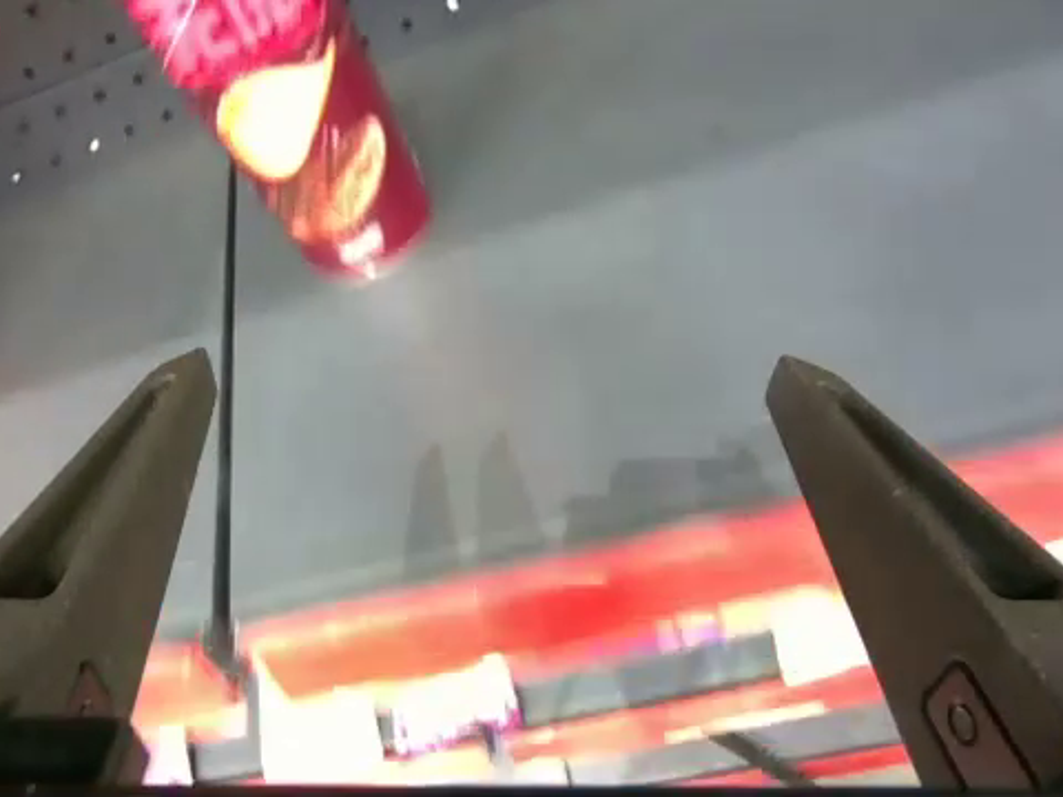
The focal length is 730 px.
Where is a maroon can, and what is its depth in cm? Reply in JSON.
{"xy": [262, 56], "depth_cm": 23.7}
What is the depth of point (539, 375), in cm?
26.7
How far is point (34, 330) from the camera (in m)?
0.373
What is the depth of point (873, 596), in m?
0.097
